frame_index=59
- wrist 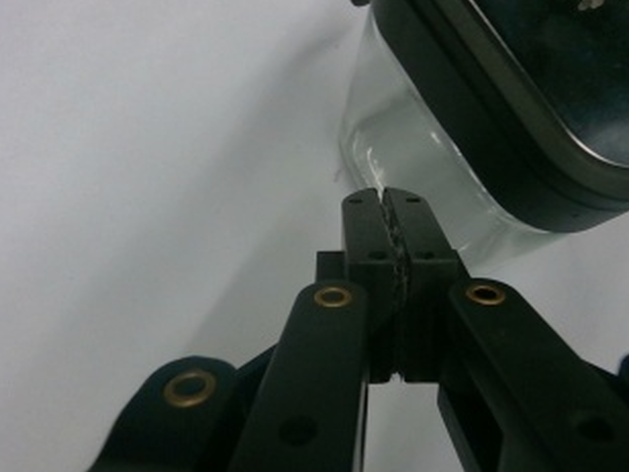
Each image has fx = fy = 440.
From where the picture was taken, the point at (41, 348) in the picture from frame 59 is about 136 millimetres away.
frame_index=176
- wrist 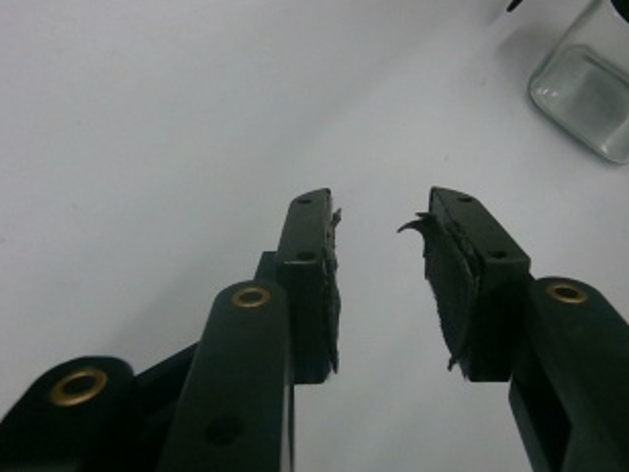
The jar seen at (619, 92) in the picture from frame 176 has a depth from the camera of 193 millimetres.
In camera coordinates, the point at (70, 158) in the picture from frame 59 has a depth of 154 millimetres.
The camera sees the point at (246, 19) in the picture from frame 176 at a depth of 234 millimetres.
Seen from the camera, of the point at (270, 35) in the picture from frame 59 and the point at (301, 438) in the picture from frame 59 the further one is the point at (270, 35) in the picture from frame 59.
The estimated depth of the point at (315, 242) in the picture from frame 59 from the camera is 151 millimetres.
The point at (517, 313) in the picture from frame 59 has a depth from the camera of 69 millimetres.
